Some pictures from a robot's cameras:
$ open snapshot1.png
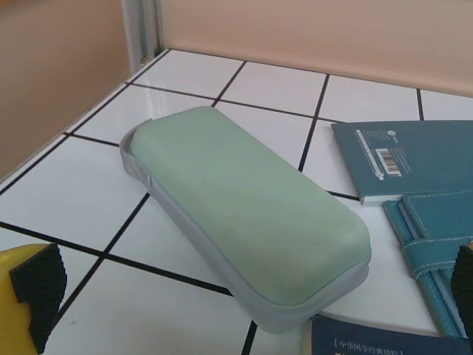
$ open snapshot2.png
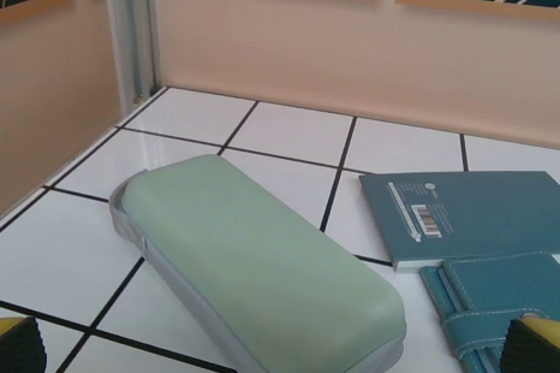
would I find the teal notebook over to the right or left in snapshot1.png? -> Right.
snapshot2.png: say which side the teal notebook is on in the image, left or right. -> Right.
